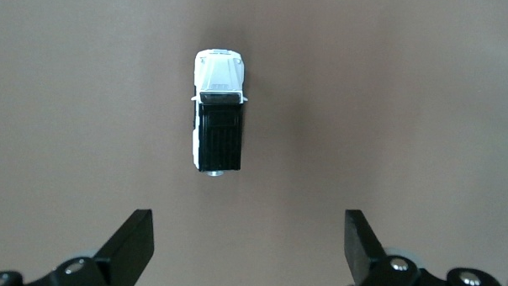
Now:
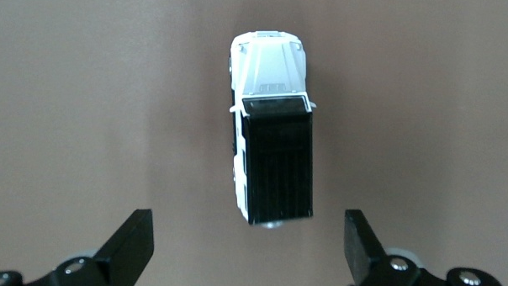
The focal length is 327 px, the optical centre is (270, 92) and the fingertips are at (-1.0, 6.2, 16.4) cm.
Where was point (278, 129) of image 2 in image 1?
[221, 113]
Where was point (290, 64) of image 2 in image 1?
[232, 72]
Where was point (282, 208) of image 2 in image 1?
[220, 162]
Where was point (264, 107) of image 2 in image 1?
[213, 98]
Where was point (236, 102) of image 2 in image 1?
[197, 93]
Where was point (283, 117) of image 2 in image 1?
[225, 105]
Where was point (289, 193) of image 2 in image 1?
[225, 153]
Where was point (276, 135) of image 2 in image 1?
[219, 116]
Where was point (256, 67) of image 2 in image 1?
[210, 73]
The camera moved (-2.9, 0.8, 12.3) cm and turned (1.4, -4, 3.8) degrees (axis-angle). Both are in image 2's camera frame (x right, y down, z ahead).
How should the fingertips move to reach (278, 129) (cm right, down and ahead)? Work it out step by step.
Match in image 1: (221, 113)
Lens distortion: small
Corrected for the turn = (221, 113) rotated by (-1.4, 4, -3.8) degrees = (246, 123)
Parallax in x = 246 - 278 = -32 px
Pixels from centre = 246 - 270 = -24 px
Depth = (focal length * move right - pixels from centre * move ahead) / parallax = (327 * (-2.9) - (-24) * 12.3) / (-32) = (-948.3 - (-295.2)) / (-32) = -653.1 / (-32) = 20.4 cm
Right of the camera = (x - centre x) * depth / focal length = (278 - 270) * 20.4 / 327 = 0.5 cm
Down from the camera = (y - centre y) * depth / focal length = (129 - 92) * 20.4 / 327 = 2.3 cm
From the fingertips = (right, down, depth) - fingertips = (0.5, 2.3, 20.4) - (-1.0, 6.2, 16.4) = (1.5, -3.9, 4.0) cm
Is that point where the fingertips would close? no
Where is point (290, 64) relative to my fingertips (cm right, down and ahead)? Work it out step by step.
Match in image 1: (232, 72)
Lens distortion: small
Corrected for the turn = (232, 72) rotated by (-1.4, 4, -3.8) degrees = (254, 82)
Parallax in x = 254 - 290 = -36 px
Pixels from centre = 254 - 270 = -16 px
Depth = (focal length * move right - pixels from centre * move ahead) / parallax = (327 * (-2.9) - (-16) * 12.3) / (-36) = (-948.3 - (-196.8)) / (-36) = -751.5 / (-36) = 20.9 cm
Right of the camera = (x - centre x) * depth / focal length = (290 - 270) * 20.9 / 327 = 1.3 cm
Down from the camera = (y - centre y) * depth / focal length = (64 - 92) * 20.9 / 327 = -1.8 cm
From the fingertips = (right, down, depth) - fingertips = (1.3, -1.8, 20.9) - (-1.0, 6.2, 16.4) = (2.3, -8.0, 4.5) cm
Is that point where the fingertips would close? no
